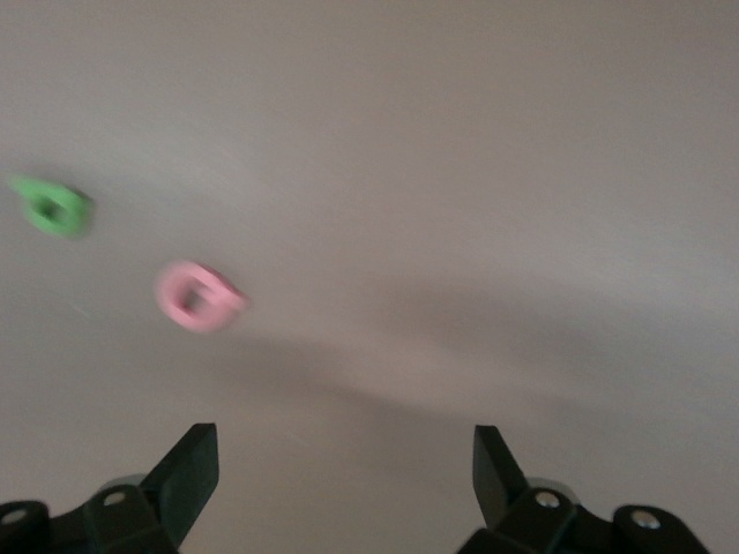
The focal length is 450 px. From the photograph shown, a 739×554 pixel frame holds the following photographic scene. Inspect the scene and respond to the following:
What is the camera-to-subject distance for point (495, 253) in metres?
0.24

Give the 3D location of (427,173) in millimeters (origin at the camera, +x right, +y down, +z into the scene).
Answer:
(28, -56, 233)

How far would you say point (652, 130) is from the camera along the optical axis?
9.11 inches

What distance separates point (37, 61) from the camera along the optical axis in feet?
0.74

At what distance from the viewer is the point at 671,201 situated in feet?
0.77

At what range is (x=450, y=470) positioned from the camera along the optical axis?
0.25m

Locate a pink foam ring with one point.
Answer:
[200, 297]

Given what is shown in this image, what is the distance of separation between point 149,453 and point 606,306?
10.29 inches

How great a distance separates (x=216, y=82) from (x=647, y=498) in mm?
324

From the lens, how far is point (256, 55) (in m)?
0.23

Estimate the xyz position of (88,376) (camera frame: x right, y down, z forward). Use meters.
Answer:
(-0.154, 0.052, 0.241)

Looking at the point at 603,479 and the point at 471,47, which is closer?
the point at 471,47

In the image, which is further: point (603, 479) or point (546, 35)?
point (603, 479)

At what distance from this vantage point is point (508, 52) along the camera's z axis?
22.8 cm

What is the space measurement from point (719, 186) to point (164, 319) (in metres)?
0.30

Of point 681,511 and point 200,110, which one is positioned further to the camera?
point 681,511

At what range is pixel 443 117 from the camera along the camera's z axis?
0.755 ft

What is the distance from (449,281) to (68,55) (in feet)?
0.75
